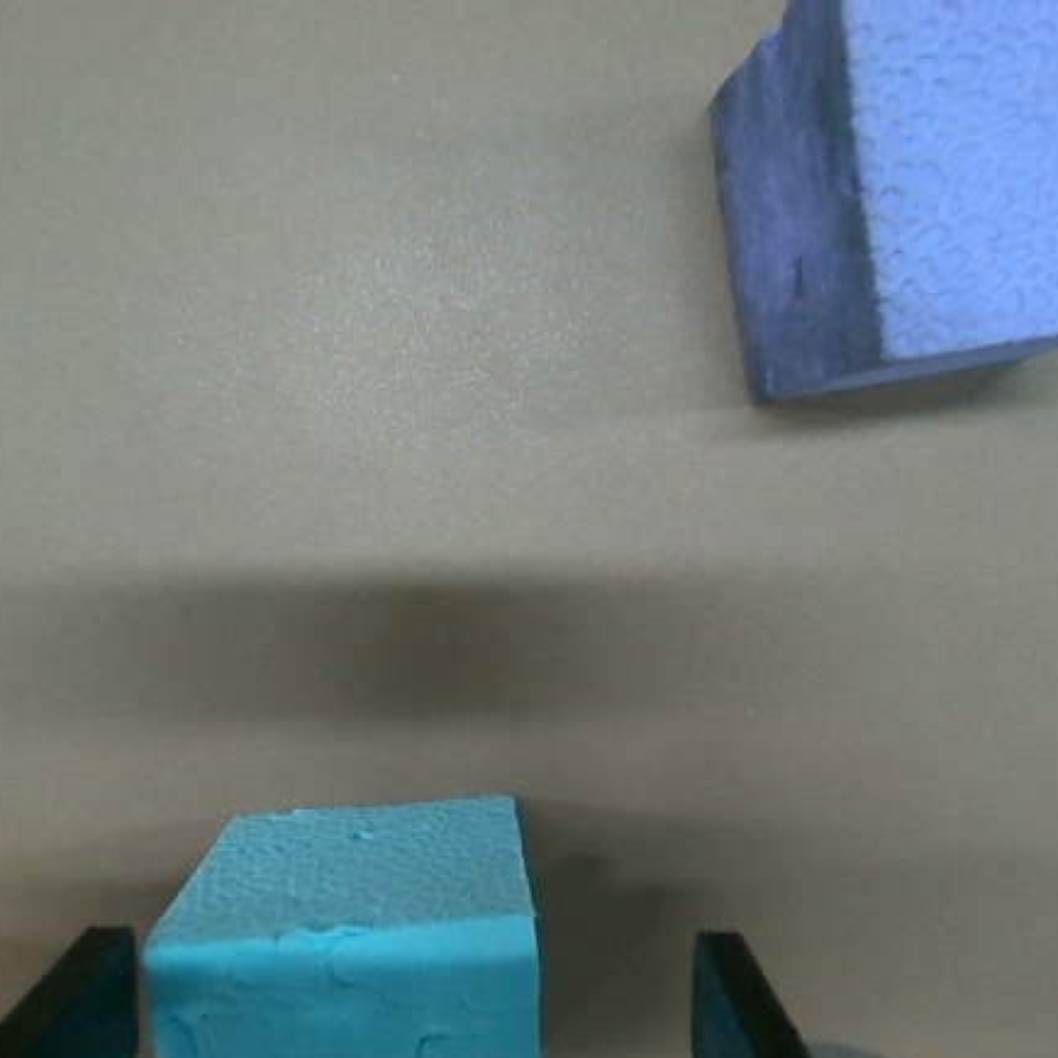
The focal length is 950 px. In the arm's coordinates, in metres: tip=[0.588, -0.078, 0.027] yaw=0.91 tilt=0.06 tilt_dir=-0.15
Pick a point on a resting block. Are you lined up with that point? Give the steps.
Resting block: at (971, 181)
Going straight down, the gripper lands at: (418, 952)
Error right in the picture ≈ 0.081 m
Error up in the picture ≈ 0.122 m
Picture right, in the arm's axes = (cos(yaw), sin(yaw)) = (cos(0.91), sin(0.91)) = (0.614, 0.790)
Picture up, in the arm's axes = (-sin(yaw), cos(yaw)) = (-0.790, 0.614)
Move = error right × picture right + error up × picture up = 0.081 × (0.614, 0.790) + 0.122 × (-0.790, 0.614) = (-0.047, 0.139) m
Target = tip + move = (0.588, -0.078) + (-0.047, 0.139) = (0.541, 0.061) m
Length of the move = √((-0.047)² + 0.139²) = 0.147 m
Lined up (within 0.02 m)? 0.147 ≥ 0.02, so no
